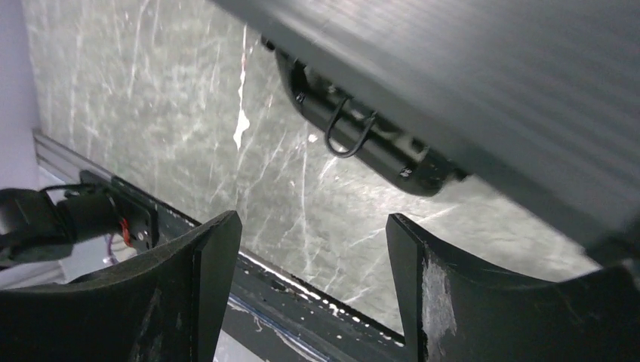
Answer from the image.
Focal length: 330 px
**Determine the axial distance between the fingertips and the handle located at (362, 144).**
7.6 centimetres

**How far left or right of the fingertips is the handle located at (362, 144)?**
right by 3.0 centimetres

